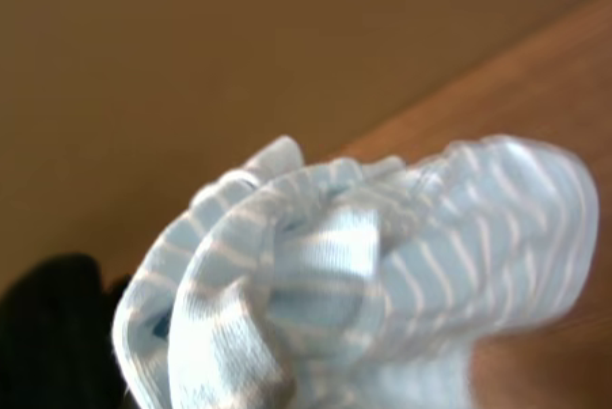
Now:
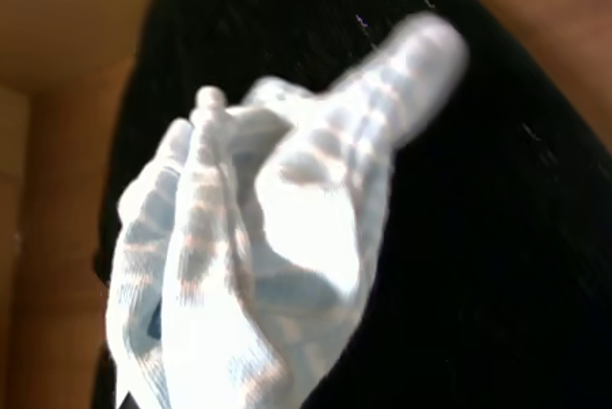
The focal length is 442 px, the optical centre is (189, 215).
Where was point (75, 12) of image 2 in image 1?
out of view
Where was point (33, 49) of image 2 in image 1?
out of view
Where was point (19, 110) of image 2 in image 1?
out of view
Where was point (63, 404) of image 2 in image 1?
out of view
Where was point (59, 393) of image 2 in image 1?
out of view
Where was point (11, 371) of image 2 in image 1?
out of view
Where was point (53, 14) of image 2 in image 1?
out of view
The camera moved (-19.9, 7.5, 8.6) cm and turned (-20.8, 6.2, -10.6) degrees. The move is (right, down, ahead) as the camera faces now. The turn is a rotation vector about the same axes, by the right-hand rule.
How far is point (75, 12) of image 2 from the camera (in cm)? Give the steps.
Match in image 1: out of view, so can't triangulate
Depth by eye ≈ 41.8 cm
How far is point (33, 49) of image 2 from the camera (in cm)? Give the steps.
Match in image 1: out of view, so can't triangulate
Depth by eye ≈ 47.3 cm
